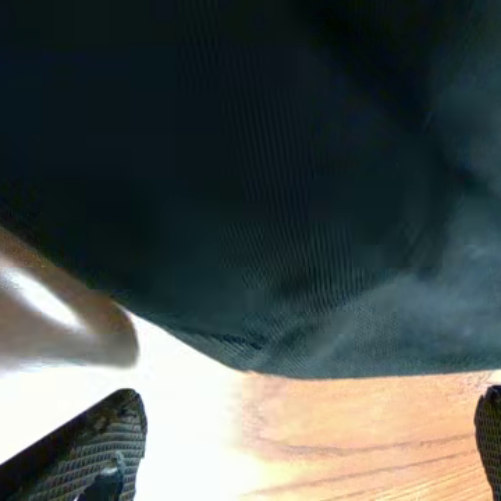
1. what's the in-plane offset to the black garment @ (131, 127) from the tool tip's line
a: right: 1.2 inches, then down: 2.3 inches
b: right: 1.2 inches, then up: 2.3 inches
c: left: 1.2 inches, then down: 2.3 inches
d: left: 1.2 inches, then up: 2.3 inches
d: left: 1.2 inches, then up: 2.3 inches
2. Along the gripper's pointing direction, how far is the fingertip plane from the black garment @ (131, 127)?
0.3 inches
